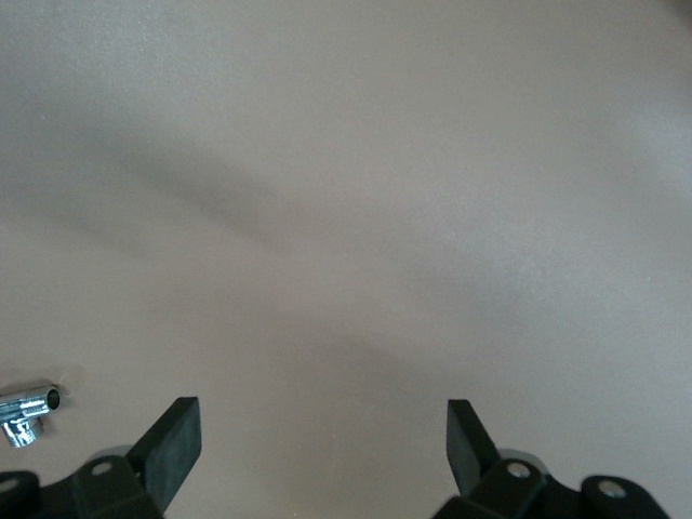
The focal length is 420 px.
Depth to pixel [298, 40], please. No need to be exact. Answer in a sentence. I'd estimate 26 cm.
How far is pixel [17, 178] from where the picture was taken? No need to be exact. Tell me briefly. Close to 27 cm.
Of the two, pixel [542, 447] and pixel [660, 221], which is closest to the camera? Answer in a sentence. Pixel [660, 221] is the nearer one.
